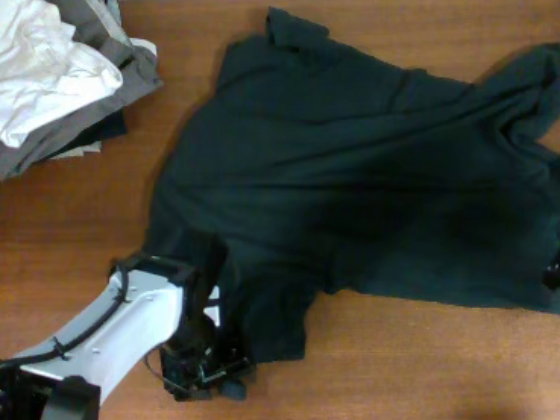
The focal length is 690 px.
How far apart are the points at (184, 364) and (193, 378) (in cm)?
3.0
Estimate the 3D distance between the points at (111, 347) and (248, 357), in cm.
28.1
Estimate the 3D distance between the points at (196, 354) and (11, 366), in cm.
29.9
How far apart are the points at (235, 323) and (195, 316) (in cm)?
14.6
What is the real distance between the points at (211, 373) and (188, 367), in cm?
2.9
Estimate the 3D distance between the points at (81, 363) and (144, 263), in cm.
17.7
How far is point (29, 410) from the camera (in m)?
0.475
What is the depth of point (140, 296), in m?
0.591
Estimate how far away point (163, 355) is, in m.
0.809
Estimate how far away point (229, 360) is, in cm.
78.1
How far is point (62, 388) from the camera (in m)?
0.448
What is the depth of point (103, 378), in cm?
49.4
